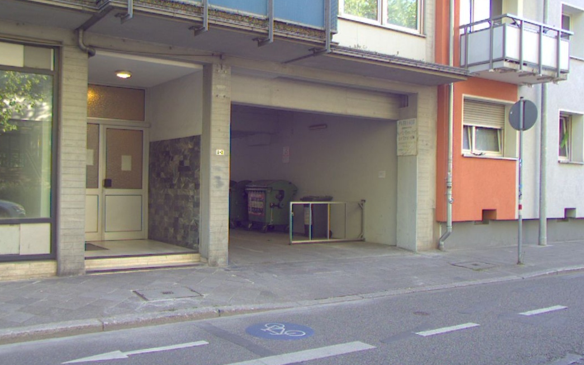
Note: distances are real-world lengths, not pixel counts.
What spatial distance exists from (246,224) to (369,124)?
4624mm

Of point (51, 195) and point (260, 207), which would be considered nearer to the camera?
point (51, 195)

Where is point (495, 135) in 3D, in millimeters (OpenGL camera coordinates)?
(5094, 1151, -14933)

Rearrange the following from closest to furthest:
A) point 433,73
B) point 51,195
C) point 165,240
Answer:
1. point 51,195
2. point 165,240
3. point 433,73

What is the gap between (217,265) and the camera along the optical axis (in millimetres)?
9175

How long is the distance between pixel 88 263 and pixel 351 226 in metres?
7.57

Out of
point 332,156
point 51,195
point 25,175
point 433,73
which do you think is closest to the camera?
point 51,195

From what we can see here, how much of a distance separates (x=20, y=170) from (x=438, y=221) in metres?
9.09

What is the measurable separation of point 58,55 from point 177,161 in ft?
9.82

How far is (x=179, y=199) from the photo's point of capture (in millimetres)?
10021

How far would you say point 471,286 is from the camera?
9041 millimetres

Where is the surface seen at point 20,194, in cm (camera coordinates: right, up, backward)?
(-478, -20, -914)

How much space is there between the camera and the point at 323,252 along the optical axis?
11176 millimetres

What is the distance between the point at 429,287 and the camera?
8.92 meters

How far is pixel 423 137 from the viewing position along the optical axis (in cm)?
1279

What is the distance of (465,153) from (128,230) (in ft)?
25.7

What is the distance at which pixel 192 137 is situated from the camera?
9.68 meters

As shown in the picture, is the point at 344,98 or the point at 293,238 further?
the point at 293,238

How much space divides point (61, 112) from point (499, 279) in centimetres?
754

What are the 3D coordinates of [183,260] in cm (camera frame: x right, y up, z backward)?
(-188, -129, -934)

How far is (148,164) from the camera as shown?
11.1 m

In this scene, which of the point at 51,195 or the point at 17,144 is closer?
the point at 51,195

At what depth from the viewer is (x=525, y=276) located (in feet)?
33.1
